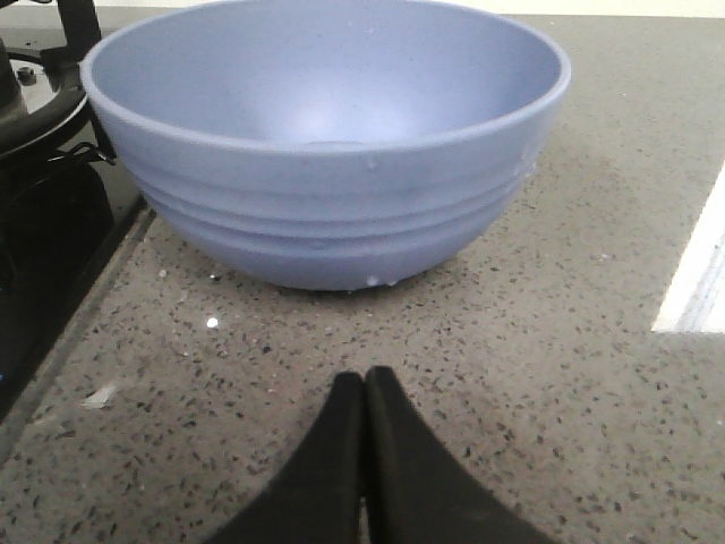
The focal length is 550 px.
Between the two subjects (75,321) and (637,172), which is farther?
(637,172)

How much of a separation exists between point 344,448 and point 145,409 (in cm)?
9.5

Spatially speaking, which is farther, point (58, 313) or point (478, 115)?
point (478, 115)

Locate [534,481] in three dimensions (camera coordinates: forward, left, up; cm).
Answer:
(14.2, -4.2, -5.6)

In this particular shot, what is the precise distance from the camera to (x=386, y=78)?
0.25m

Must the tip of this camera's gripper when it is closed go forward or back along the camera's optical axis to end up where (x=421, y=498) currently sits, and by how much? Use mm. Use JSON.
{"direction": "back", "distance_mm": 48}

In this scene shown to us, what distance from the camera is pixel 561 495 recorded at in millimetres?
139

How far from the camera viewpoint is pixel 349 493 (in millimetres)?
71

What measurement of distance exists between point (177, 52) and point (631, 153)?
226 mm

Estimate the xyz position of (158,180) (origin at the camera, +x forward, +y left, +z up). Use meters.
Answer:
(0.145, 0.054, 0.021)

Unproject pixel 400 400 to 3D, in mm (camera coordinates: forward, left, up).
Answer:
(98, -6, -25)

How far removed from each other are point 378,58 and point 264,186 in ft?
0.48

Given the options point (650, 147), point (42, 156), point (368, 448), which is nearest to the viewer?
point (368, 448)

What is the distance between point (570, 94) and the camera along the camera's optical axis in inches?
14.14

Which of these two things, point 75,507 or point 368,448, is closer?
point 368,448

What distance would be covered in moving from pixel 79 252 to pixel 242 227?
9.9 centimetres

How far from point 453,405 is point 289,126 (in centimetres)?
15.6

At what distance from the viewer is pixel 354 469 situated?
7.8 centimetres

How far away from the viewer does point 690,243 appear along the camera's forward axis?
0.23 meters

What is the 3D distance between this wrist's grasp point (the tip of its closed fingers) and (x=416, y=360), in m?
0.06

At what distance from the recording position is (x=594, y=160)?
0.28m

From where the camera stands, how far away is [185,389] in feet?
0.53

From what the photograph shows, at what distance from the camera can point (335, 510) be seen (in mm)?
67

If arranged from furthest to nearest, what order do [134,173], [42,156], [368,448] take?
[42,156], [134,173], [368,448]

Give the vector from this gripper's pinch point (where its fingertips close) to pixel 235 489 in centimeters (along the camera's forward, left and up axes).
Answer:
(2.1, 3.3, -2.5)

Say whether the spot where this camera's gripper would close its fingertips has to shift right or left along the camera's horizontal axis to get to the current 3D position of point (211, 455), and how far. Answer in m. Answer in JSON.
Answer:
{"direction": "left", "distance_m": 0.041}

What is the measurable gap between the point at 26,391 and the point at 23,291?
0.04 metres
